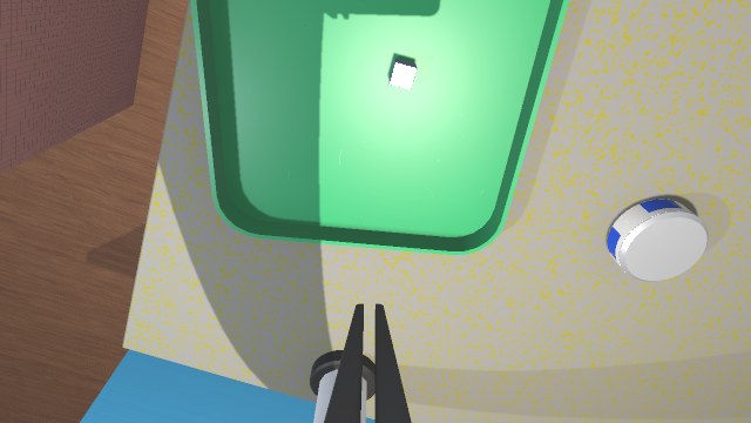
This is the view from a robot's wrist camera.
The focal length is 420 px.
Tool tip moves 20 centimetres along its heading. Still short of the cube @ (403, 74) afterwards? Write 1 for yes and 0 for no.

1

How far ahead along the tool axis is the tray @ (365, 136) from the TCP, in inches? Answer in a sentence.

Along the gripper's pointing direction, the tray @ (365, 136) lies ahead of the fingertips by 10.7 inches.

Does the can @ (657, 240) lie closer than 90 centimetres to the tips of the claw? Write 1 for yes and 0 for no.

1

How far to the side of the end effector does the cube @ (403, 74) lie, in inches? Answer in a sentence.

Measured left/right from the fingertips, the cube @ (403, 74) sits 1.0 inches right.

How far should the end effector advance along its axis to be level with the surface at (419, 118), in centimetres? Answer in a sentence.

Along the tool axis, the surface at (419, 118) sits beyond the tool tip by 27.1 centimetres.

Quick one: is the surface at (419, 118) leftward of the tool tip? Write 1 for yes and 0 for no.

0

